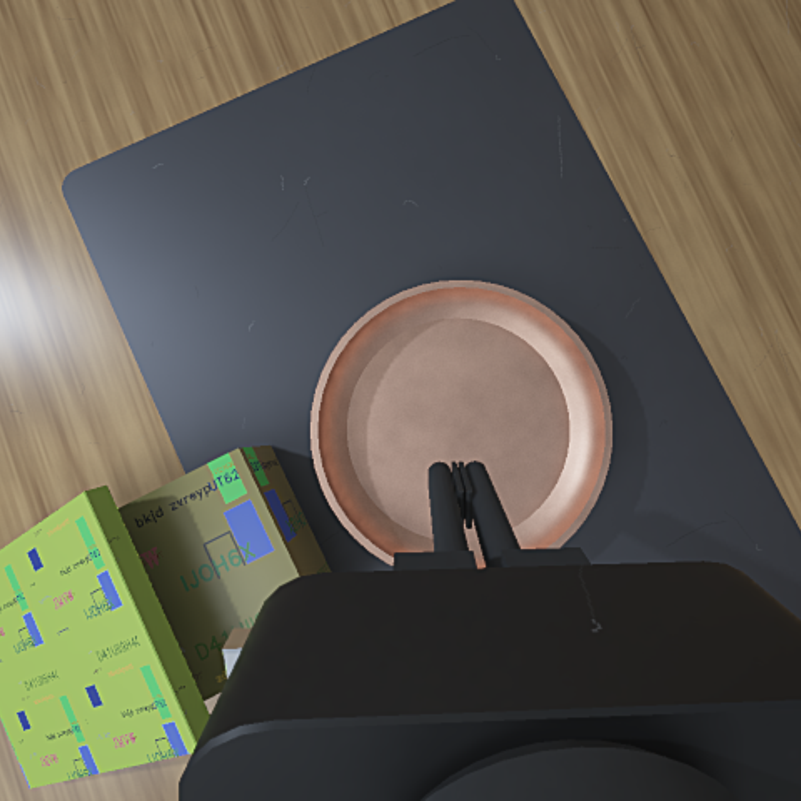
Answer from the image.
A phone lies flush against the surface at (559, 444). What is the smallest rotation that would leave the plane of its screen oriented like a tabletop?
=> 1°
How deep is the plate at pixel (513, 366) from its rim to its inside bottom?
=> 1.9 centimeters
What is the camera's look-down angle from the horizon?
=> 85°
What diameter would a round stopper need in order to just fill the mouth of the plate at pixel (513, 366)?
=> 16.1 centimeters
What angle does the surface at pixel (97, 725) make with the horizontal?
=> 24°
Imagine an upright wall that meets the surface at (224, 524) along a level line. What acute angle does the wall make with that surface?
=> 90°
